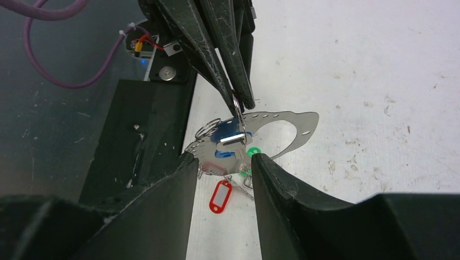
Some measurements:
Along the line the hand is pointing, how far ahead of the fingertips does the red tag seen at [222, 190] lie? 6.9 centimeters
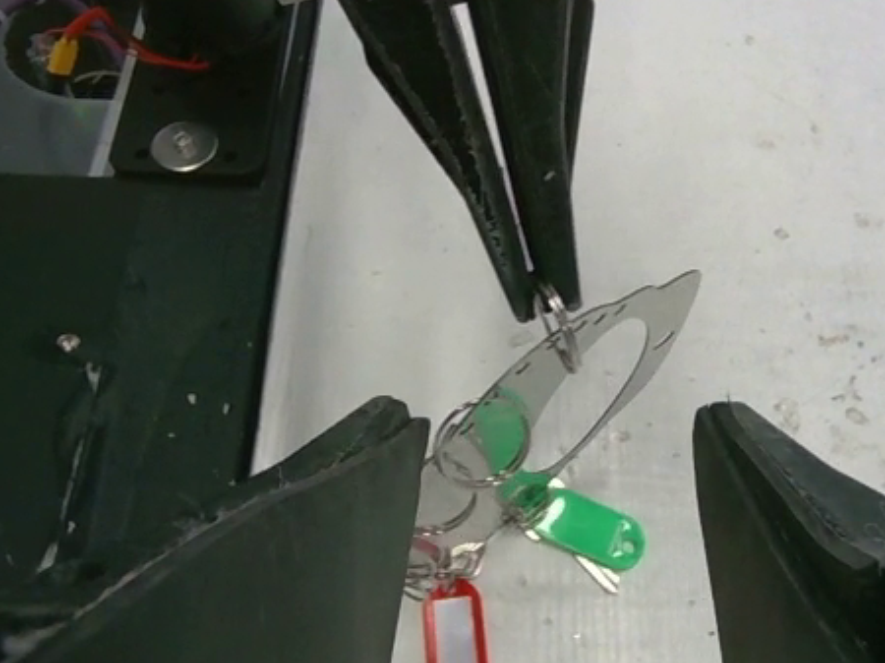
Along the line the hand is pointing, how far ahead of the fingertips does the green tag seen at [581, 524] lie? 7.3 centimeters
